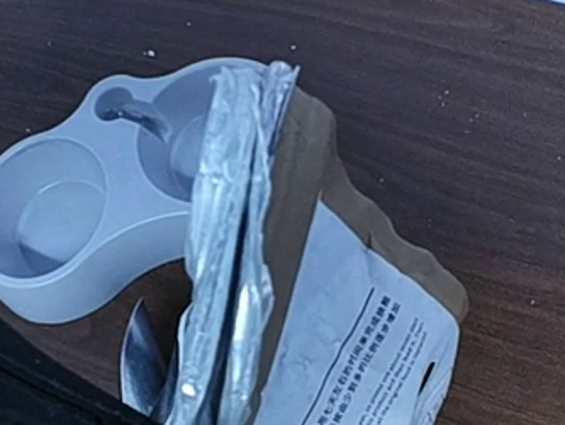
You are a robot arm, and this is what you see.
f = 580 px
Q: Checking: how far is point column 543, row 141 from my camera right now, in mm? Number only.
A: 441
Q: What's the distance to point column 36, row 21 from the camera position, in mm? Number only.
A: 579
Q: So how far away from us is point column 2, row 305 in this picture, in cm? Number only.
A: 44.2
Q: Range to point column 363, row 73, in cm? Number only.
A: 48.9
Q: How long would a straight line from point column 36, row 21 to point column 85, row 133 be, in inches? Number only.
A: 9.3
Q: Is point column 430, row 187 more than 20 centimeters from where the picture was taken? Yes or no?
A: Yes
